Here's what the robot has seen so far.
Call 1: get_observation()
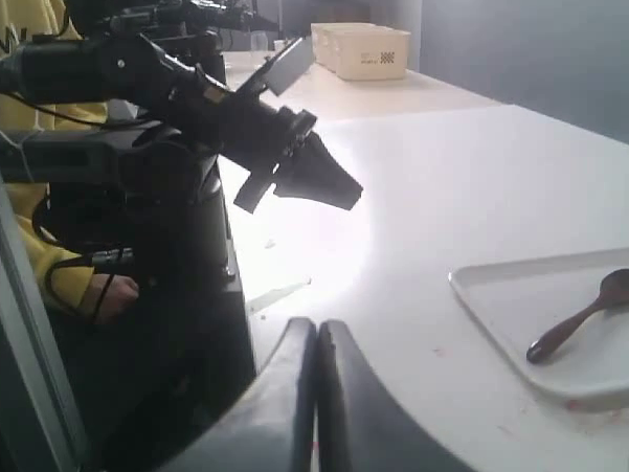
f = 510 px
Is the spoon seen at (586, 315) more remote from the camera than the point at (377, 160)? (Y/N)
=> N
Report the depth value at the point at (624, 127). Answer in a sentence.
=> From where the picture was taken, the point at (624, 127) is about 1.379 metres away.
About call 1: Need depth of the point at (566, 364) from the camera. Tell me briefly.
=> The point at (566, 364) sits 0.421 metres from the camera.
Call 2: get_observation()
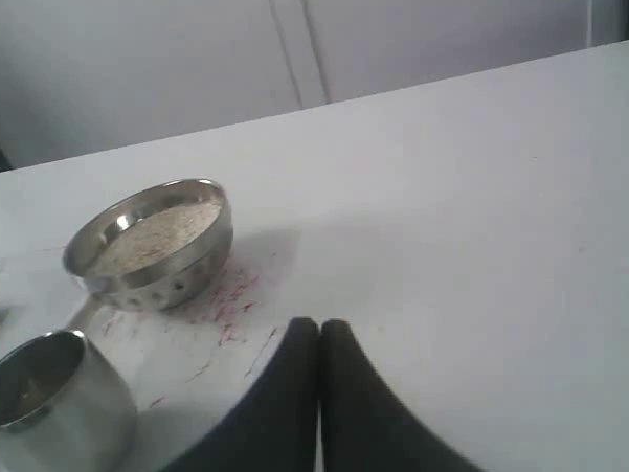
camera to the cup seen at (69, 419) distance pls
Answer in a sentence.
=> Along the camera's viewing axis, the cup seen at (69, 419) is 0.284 metres out.
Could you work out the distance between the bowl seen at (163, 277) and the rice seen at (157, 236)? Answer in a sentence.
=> Going straight from the bowl seen at (163, 277) to the rice seen at (157, 236) covers 0.071 metres.
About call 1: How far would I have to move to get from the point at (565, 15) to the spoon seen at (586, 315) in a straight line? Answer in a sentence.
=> distance from the point at (565, 15) to the spoon seen at (586, 315) is roughly 1.390 metres
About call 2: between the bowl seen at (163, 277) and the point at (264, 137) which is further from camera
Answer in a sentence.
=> Of the bowl seen at (163, 277) and the point at (264, 137), the more distant from the viewpoint is the point at (264, 137).
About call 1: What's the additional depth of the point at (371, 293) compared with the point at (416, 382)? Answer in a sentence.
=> The distance from the camera to the point at (371, 293) minus the distance to the point at (416, 382) comes out to 0.119 metres.
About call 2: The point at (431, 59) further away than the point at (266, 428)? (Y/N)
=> Y
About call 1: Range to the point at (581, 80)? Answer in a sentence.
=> The estimated depth of the point at (581, 80) from the camera is 1.512 metres.
